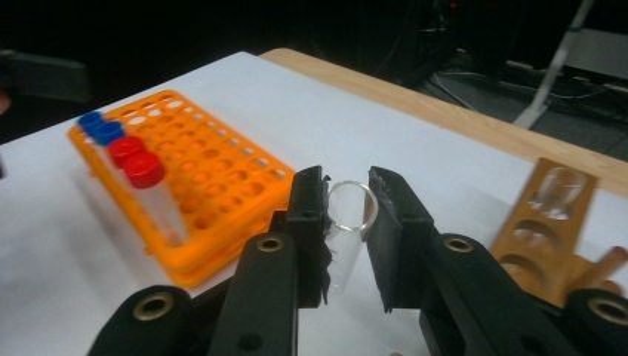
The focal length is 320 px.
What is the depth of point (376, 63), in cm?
154.0
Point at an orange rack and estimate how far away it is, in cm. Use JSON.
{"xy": [227, 181], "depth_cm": 27.0}
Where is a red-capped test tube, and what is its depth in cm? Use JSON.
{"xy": [144, 171], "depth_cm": 17.2}
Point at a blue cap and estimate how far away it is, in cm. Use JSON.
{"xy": [110, 131], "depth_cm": 19.9}
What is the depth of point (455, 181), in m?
0.33
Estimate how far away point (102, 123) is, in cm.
20.2
